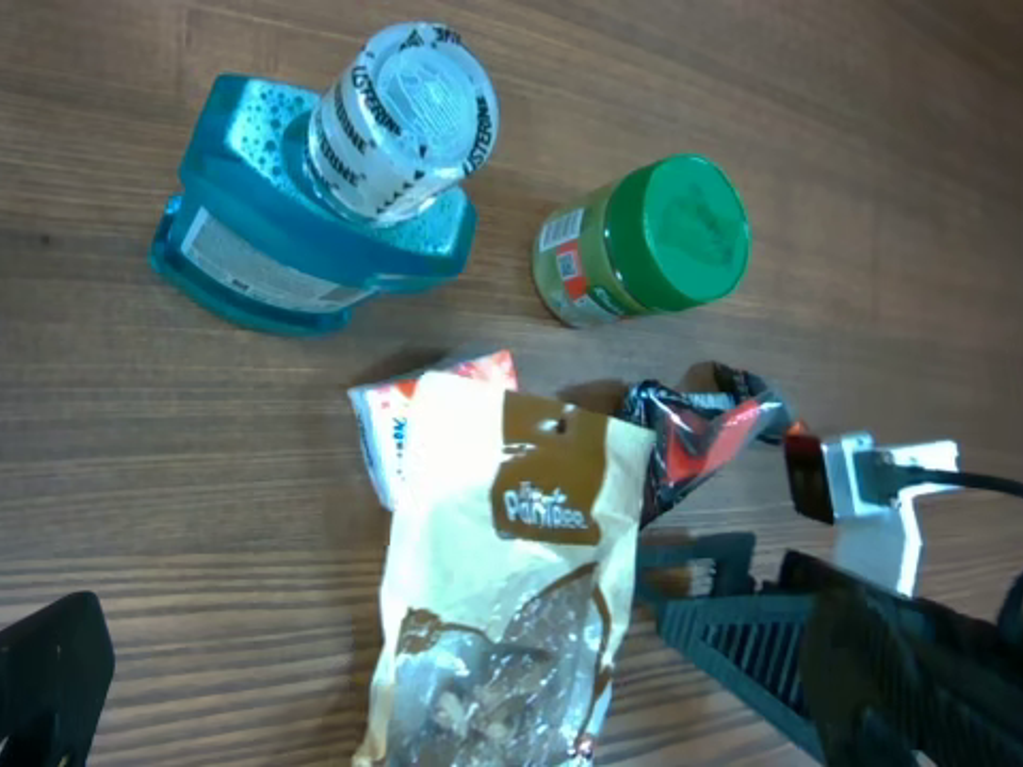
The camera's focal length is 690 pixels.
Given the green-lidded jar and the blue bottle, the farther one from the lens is the green-lidded jar.
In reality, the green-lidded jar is 60 mm wide.
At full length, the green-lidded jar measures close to 101 mm.
